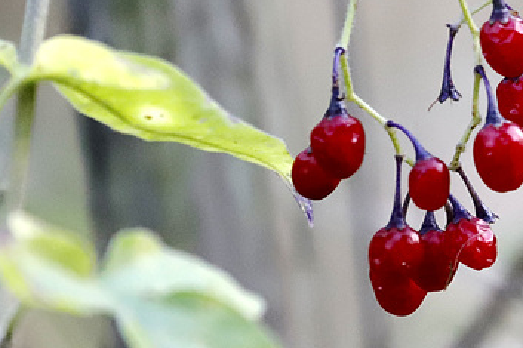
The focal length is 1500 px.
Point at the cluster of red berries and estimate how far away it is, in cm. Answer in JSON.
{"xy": [428, 174], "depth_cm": 25.8}
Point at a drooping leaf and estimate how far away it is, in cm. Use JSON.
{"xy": [120, 91], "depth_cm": 22.6}
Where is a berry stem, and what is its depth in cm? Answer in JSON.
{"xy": [470, 125], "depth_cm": 26.3}
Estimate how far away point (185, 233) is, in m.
0.39
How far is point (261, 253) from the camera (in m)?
0.39
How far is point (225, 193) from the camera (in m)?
0.39
